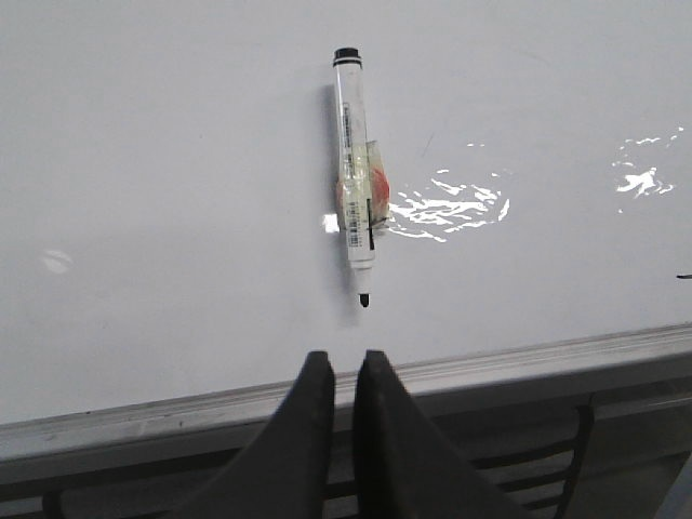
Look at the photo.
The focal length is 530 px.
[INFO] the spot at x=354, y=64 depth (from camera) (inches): 10.9
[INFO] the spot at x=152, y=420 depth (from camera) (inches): 11.4
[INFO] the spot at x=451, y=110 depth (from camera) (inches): 12.1
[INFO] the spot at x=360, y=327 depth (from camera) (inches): 11.9
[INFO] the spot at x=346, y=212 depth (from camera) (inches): 11.1
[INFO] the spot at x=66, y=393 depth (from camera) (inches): 11.2
